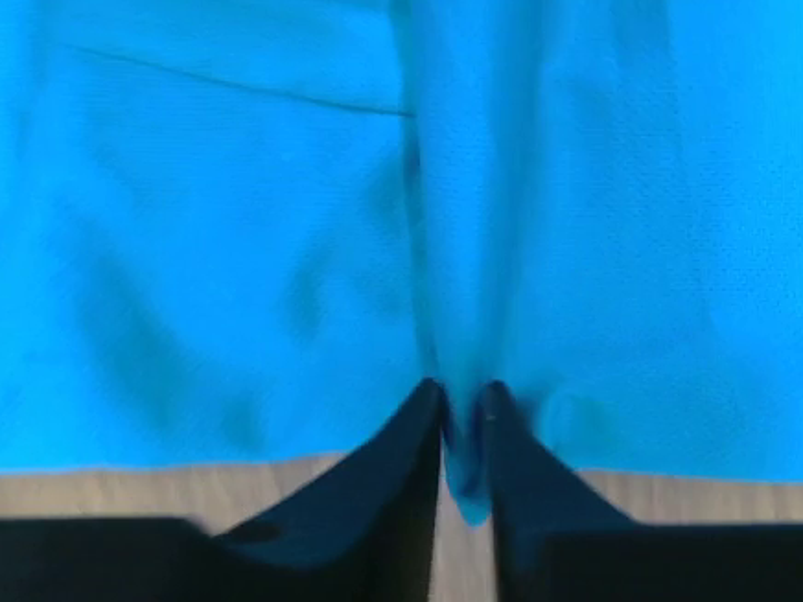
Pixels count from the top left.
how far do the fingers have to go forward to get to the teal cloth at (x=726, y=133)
4.9 cm
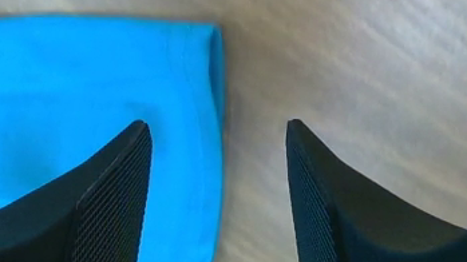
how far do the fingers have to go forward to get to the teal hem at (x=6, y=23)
5.4 cm
